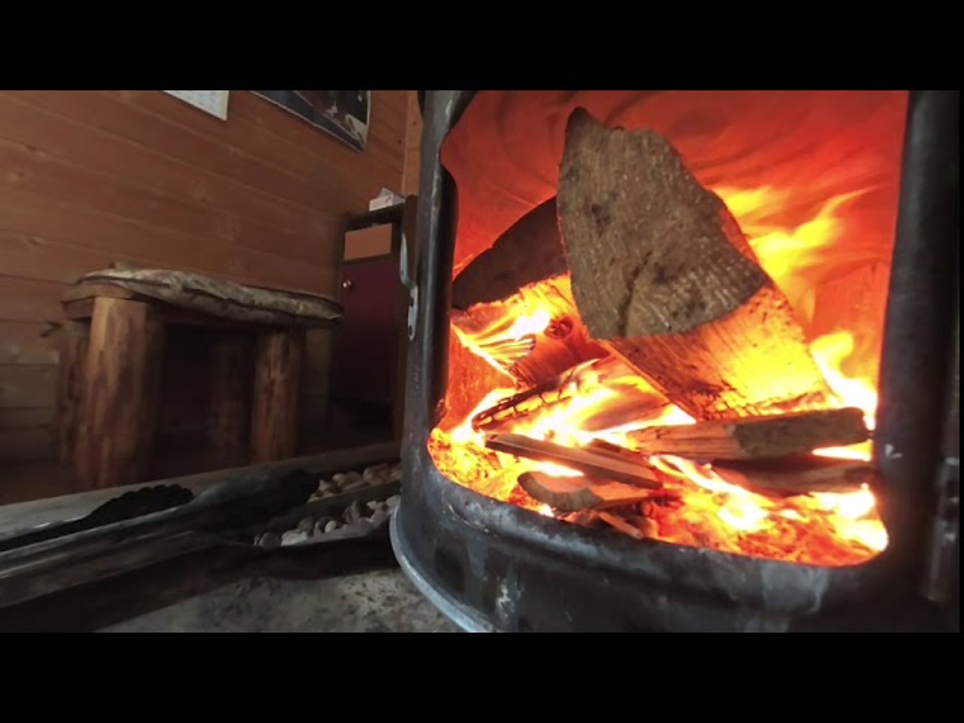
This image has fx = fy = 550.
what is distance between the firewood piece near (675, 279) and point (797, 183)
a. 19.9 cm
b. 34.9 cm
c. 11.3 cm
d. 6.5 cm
a
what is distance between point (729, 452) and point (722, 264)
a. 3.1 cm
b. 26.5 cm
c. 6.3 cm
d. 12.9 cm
d
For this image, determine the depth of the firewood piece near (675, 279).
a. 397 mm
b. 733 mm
a
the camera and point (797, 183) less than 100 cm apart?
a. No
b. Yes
b
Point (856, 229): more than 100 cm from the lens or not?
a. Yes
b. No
b
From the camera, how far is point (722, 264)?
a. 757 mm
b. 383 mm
b
